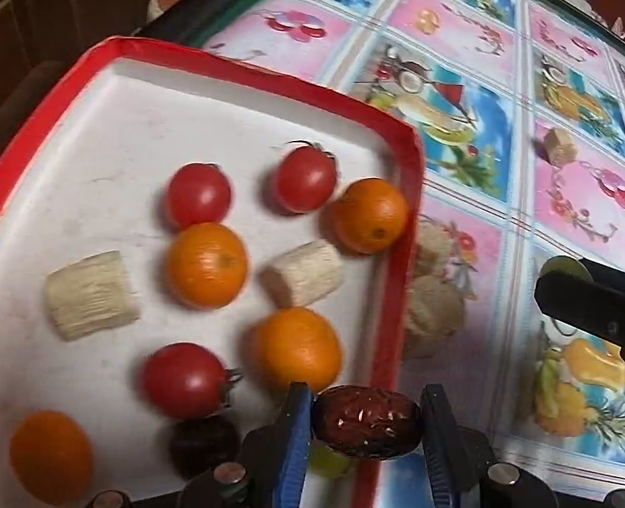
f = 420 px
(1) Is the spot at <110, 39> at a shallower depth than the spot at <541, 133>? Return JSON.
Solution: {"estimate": true}
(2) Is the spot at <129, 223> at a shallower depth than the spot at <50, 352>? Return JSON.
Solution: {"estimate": false}
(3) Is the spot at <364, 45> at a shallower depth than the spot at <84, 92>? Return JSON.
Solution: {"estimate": false}
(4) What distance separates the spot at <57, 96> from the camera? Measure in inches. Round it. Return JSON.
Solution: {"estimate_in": 7}
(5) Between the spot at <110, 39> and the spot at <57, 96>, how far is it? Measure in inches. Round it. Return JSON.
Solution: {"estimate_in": 2}
